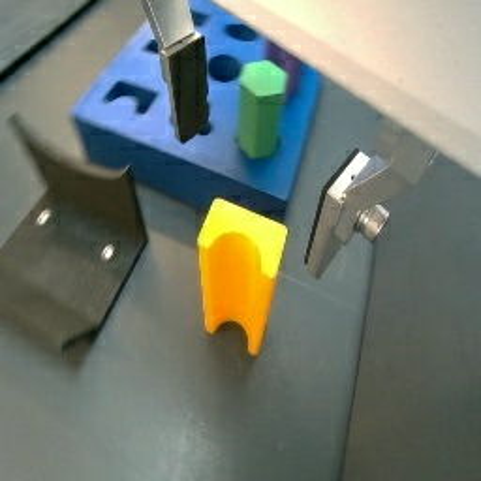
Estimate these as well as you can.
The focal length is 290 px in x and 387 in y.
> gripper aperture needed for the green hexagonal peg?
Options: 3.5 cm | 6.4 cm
3.5 cm
